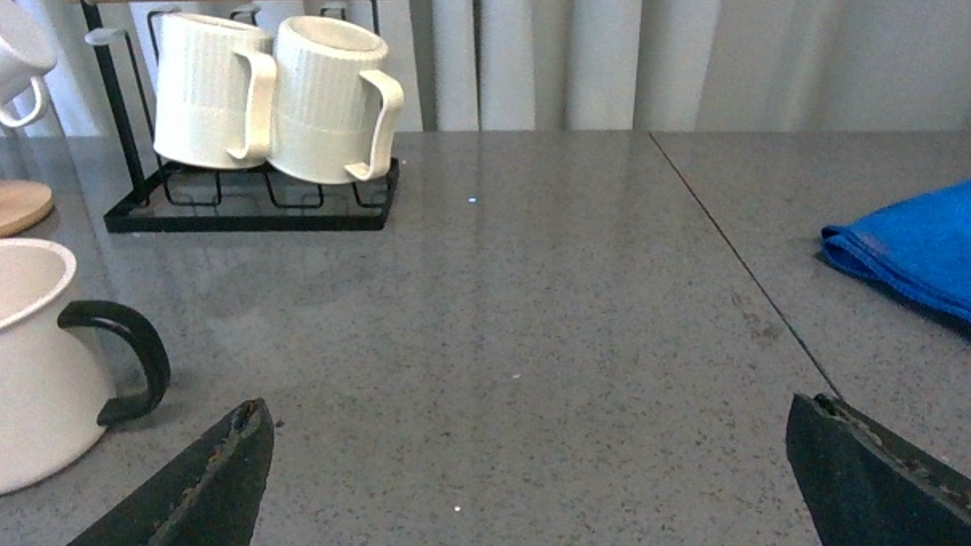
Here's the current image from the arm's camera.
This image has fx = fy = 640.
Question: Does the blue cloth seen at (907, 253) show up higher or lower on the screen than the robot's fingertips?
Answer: Higher

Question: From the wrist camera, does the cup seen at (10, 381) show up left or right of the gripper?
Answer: Left

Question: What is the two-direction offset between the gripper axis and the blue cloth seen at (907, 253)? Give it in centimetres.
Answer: Right 29.4 centimetres, down 13.5 centimetres

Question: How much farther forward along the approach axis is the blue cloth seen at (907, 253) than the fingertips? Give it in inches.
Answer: 11.8 inches

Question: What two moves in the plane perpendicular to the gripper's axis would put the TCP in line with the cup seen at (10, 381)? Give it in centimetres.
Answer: Left 19.1 centimetres, down 9.9 centimetres

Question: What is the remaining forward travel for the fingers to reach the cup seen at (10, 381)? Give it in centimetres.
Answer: 12.3 centimetres

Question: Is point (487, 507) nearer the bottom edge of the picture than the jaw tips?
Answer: Yes

